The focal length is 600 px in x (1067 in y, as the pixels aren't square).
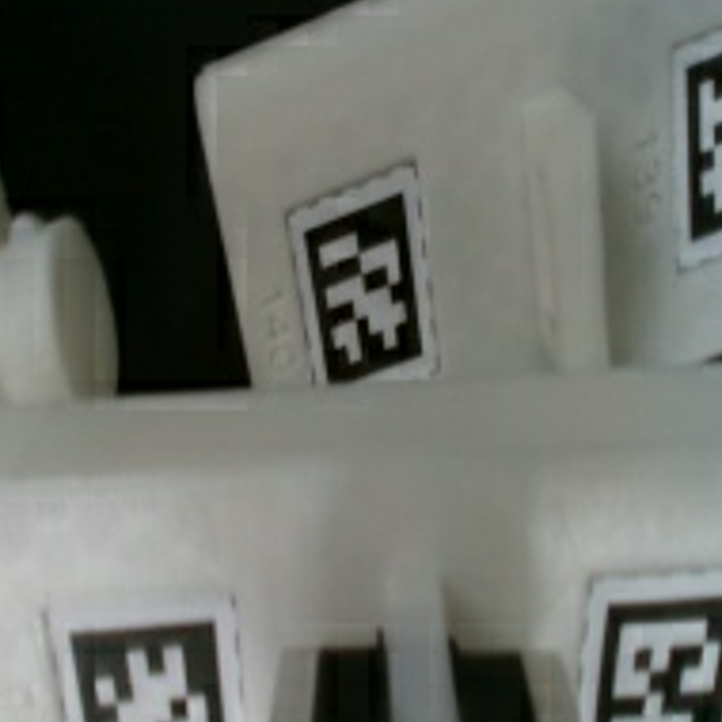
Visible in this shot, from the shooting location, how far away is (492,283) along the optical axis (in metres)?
0.119

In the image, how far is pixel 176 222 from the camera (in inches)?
5.05

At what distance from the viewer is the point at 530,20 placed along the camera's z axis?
4.30 inches

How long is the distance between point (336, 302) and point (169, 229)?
3.8 cm

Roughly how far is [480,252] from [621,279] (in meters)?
0.028

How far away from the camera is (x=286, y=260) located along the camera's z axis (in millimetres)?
118

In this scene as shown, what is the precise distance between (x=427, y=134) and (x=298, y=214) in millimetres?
26

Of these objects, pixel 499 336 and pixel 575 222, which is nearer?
pixel 575 222

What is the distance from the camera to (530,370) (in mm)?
123

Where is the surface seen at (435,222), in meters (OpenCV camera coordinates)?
(0.014, -0.015, 0.116)

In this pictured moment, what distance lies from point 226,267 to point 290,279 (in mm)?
19

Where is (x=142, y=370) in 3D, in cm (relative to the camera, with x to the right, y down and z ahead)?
(-4.9, 0.1, 13.5)

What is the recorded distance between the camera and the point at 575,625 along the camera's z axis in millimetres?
76

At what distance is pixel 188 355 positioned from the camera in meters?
0.135

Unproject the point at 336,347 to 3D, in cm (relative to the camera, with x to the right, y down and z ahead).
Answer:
(-0.5, -0.2, 12.2)

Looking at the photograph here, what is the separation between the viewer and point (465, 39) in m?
0.110

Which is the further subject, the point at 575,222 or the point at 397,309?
the point at 397,309

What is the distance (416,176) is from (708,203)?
2.24 inches

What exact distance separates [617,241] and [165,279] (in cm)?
9.4

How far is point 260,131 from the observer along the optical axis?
113 mm
